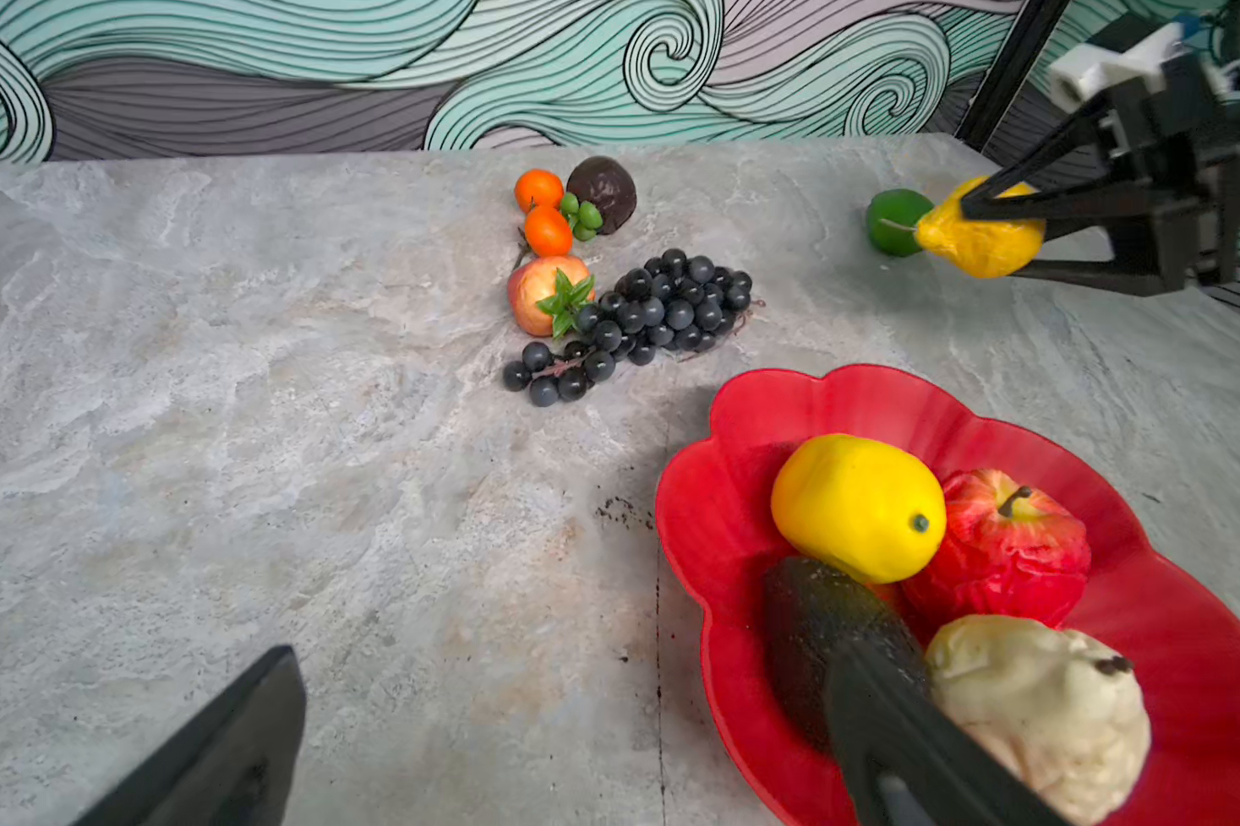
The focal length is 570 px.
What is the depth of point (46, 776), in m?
0.211
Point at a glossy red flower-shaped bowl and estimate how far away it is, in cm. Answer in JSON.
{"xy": [1222, 758], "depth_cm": 22.0}
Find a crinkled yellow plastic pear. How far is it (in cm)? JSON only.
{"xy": [985, 247], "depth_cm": 32.8}
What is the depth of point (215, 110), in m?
0.540
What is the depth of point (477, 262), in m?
0.463
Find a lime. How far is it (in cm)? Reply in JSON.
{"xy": [895, 209], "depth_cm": 52.0}
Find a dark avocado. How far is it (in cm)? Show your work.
Location: (822, 610)
Edges: (769, 676), (891, 608)
Size in pixels = √((891 - 769)² + (676 - 608)²) = 140 px
True size ≈ 5.7 cm
Depth = focal length · true size / size in pixels = 570 · 5.7 / 140 = 23.2 cm
